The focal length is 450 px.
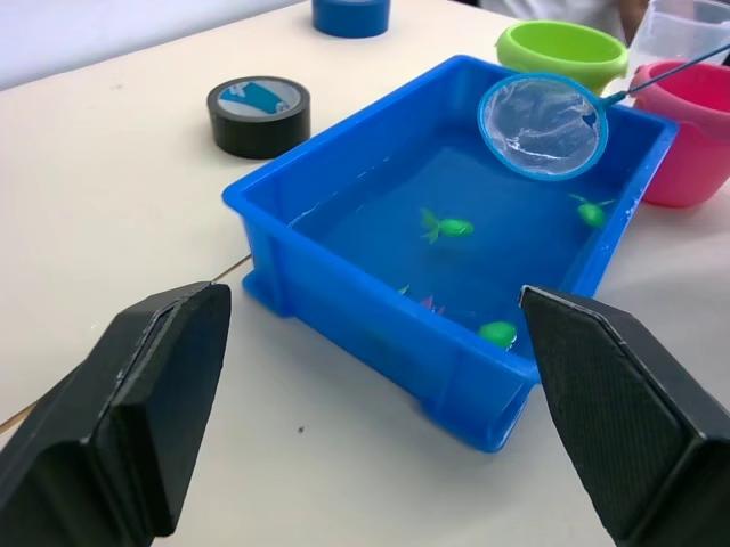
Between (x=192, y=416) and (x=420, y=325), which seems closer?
(x=192, y=416)

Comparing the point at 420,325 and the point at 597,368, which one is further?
the point at 420,325

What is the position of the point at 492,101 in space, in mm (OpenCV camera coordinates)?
(76, -100, 261)

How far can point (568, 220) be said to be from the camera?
0.33m

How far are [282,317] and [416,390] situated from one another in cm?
9.0

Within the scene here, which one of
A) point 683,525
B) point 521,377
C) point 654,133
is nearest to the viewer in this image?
point 683,525

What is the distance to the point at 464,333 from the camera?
0.582 feet

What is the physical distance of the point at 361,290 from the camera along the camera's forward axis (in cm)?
19.5

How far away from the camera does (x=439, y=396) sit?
0.21m

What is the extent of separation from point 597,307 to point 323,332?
193 mm

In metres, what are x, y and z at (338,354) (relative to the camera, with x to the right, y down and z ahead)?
(-0.013, 0.045, 0.254)

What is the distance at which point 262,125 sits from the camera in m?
0.36

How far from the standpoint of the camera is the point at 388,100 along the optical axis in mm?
314

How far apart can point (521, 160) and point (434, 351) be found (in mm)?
132

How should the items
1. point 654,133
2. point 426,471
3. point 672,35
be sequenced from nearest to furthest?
point 426,471 → point 654,133 → point 672,35

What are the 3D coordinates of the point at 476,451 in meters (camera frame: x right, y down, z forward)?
(0.056, 0.087, 0.220)

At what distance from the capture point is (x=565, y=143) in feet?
0.84

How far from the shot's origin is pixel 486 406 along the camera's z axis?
199 millimetres

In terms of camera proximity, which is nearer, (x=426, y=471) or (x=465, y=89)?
(x=426, y=471)

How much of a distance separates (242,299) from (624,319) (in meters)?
0.23

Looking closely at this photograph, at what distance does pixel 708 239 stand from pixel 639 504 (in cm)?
37.9

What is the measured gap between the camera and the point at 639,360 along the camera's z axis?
6.3 centimetres

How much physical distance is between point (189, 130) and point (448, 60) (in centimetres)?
23.9
